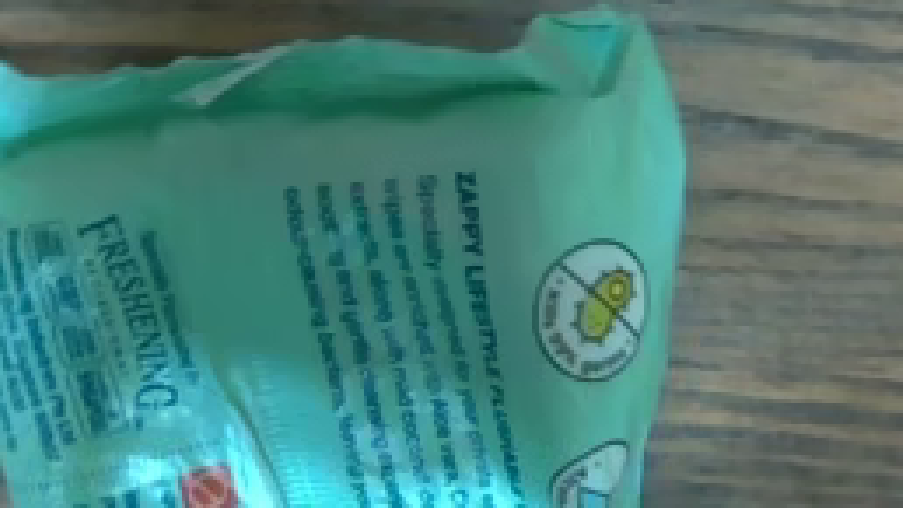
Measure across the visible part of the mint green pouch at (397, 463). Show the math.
True span ≈ 6.3 cm
Edges: (11, 491), (643, 446)
Span in the image = √((643 - 11)² + (491 - 446)²) = 634 px
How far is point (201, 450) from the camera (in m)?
0.11
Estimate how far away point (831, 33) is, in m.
0.13
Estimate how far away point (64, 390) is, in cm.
11.0
